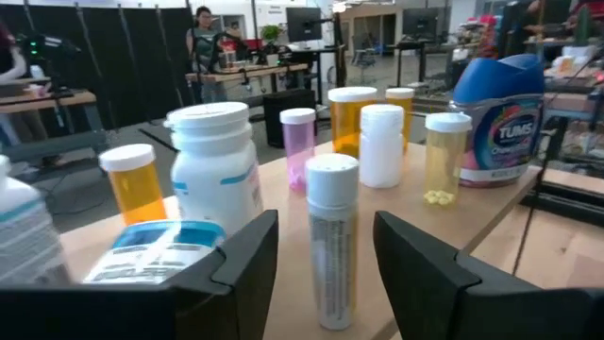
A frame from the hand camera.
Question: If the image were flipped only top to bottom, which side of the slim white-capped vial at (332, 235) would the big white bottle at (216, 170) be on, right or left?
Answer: left

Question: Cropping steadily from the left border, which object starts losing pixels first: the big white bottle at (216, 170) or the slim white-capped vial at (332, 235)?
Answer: the big white bottle

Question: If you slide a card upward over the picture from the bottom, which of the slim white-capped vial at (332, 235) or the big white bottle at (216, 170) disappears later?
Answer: the big white bottle

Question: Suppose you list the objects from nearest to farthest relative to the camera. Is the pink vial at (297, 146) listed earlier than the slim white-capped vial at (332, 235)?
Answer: no

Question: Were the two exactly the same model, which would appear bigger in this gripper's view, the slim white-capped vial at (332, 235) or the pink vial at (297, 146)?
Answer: the slim white-capped vial

